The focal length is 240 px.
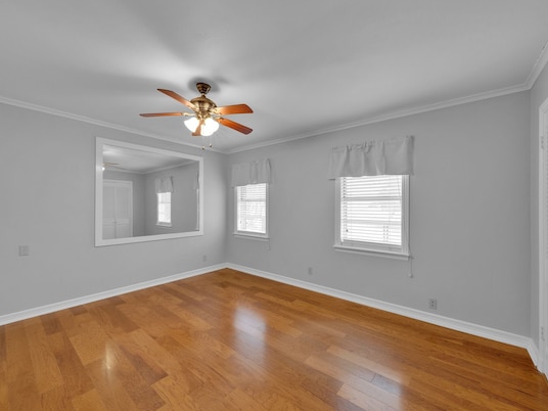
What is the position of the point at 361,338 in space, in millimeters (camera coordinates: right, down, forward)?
(913, 1383, 2554)

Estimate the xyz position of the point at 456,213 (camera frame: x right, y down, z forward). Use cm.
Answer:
(207, 8, 273)

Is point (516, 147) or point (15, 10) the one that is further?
point (516, 147)

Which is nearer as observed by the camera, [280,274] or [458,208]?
[458,208]

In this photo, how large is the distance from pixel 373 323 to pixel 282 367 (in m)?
1.34

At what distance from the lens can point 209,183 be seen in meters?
5.04

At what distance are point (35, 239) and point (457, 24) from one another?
15.5 ft

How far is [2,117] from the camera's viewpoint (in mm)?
2871

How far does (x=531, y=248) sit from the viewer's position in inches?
90.8

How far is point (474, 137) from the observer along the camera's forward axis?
2602 millimetres

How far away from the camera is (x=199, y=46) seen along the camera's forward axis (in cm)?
182

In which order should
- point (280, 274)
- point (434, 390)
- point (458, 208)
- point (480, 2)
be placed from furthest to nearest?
1. point (280, 274)
2. point (458, 208)
3. point (434, 390)
4. point (480, 2)

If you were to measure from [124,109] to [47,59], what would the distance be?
3.56 ft

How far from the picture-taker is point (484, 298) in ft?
8.42

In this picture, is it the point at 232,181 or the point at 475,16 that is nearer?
the point at 475,16

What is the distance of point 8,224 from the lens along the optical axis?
2927 millimetres

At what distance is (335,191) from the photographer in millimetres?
3710

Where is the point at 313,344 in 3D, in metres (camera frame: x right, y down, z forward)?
(0.40, 1.38, 2.47)

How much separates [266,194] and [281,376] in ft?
10.2

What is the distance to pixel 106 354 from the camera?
7.56 feet

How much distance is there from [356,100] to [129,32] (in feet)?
7.32

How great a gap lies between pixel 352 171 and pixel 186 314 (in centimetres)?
292

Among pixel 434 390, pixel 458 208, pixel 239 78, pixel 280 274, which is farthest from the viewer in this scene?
pixel 280 274
